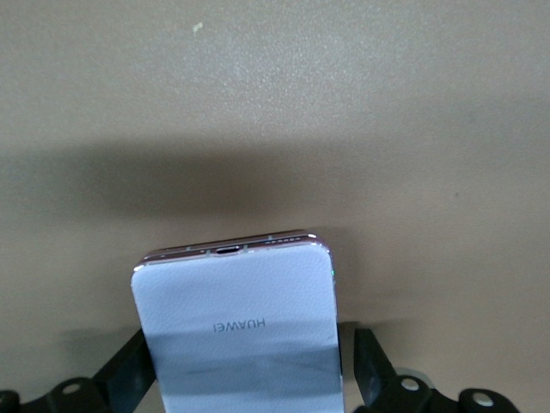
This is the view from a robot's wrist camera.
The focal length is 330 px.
Question: Need depth of point 222,117 from the camera. A rough figure will do. Answer in a sentence.
Answer: Along the camera's viewing axis, point 222,117 is 120 mm out.

Question: Who's closer to the camera, point 443,400 or point 531,208? Answer in a sentence.
Answer: Out of point 443,400 and point 531,208, closest to the camera is point 443,400.

Question: distance camera point 424,102
A rough figure will do. Answer in a sentence.
Answer: In this image, the depth of point 424,102 is roughly 125 mm.

Question: Tell me the distance from the viewpoint to point 136,253. A rough figure will do. Answer in a sentence.
Answer: Judging by eye, point 136,253 is 129 mm from the camera.

Question: From the camera, how far is point 235,70? A rough figure will do. Answer in a sentence.
Answer: Point 235,70 sits 116 mm from the camera.

Question: How much distance separates the camera from point 470,264? A rough figure will do. Answer in a sentence.
Answer: The z-distance from the camera to point 470,264 is 144 mm.

